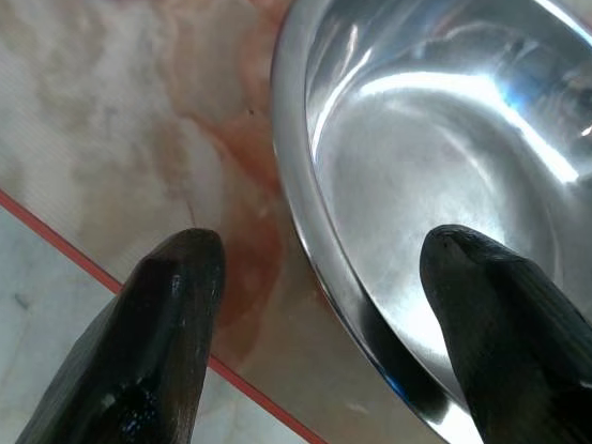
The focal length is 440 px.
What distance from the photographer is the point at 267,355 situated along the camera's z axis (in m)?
0.121

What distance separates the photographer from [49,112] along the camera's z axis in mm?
122

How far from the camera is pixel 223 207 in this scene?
14.4 cm

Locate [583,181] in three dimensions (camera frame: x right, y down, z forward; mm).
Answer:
(116, -16, 174)

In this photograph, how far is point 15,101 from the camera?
4.81 inches

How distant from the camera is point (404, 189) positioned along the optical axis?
0.156 m

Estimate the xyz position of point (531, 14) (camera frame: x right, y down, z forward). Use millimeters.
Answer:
(84, -74, 153)

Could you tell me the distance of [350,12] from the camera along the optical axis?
133mm

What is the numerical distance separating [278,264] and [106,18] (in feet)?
0.313

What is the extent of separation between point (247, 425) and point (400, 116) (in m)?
0.802

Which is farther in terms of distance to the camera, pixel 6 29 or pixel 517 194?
pixel 517 194

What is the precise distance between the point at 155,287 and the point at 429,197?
0.117 metres

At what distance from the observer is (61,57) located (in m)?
0.129

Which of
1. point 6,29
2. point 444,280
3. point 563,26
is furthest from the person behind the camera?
point 563,26

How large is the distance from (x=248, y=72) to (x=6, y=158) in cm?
7.8

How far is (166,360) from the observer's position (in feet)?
0.197

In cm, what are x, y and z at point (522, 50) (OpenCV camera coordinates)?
(8.7, -6.5, 16.4)

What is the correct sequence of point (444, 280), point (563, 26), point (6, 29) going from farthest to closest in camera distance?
point (563, 26)
point (6, 29)
point (444, 280)

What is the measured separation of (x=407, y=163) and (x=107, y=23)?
112mm

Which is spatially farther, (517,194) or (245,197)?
(517,194)

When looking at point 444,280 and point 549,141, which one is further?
point 549,141

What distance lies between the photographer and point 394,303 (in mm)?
133
